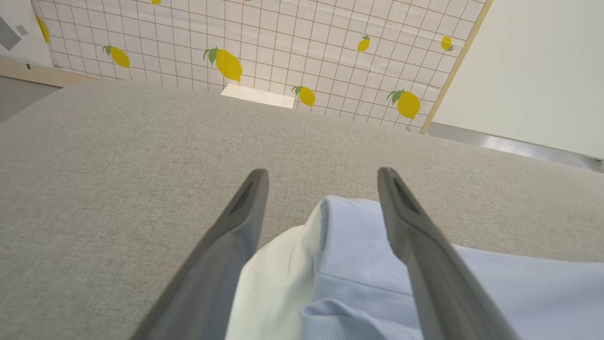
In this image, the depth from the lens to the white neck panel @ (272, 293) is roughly 18.8 cm.
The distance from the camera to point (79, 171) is 24.4 cm.
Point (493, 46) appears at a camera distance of 90.1 cm.
